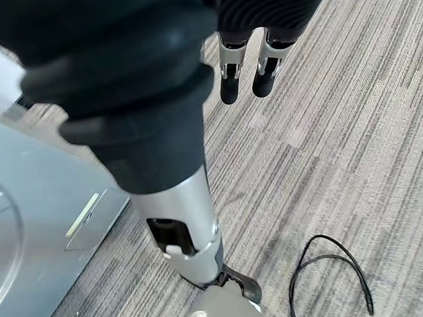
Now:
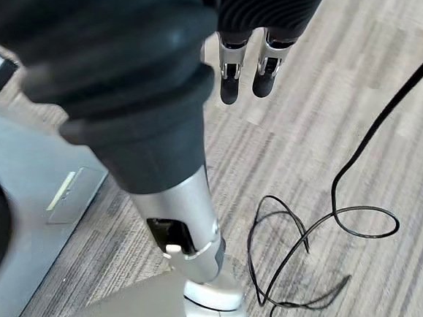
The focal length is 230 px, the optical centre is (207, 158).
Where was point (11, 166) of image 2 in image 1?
[30, 185]
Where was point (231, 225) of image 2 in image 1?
[269, 265]
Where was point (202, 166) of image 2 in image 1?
on the gripper
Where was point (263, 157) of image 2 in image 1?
[307, 185]
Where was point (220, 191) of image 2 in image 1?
[256, 223]
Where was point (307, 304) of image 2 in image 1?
out of view
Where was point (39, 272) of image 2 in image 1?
[52, 304]
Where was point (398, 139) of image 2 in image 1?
out of view
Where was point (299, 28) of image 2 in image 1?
on the gripper
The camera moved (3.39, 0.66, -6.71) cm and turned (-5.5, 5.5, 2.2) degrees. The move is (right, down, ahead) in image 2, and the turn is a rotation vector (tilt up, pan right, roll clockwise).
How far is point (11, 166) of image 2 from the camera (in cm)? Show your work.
Same point in image 1: (30, 185)
Lens distortion: small
With the camera's turn undone = (30, 185) rotated by (5.5, -5.5, -2.2) degrees = (-5, 172)
Disparity in x = -5 - 11 = -16 px
Pixels from centre = -5 - 207 = -212 px
Depth = (focal length * move right - pixels from centre * move ahead) / disparity = (230 * 3.39 - (-212) * (-6.71)) / (-16) = (779.7 - 1422.52) / (-16) = -642.82 / (-16) = 40.2 cm
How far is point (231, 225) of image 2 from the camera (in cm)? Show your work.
Same point in image 1: (269, 265)
Lens distortion: small
With the camera's turn undone = (269, 265) rotated by (5.5, -5.5, -2.2) degrees = (247, 235)
Disparity in x = 247 - 231 = 16 px
Pixels from centre = 247 - 207 = 40 px
Depth = (focal length * move right - pixels from centre * move ahead) / disparity = (230 * 3.39 - 40 * (-6.71)) / 16 = (779.7 - (-268.4)) / 16 = 1048.1 / 16 = 65.5 cm
